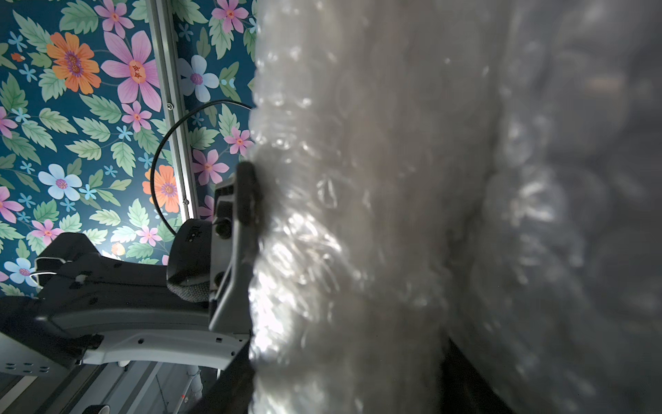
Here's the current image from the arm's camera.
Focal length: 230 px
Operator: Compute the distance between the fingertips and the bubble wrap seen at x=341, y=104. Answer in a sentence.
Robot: I'd put it at 83 millimetres.
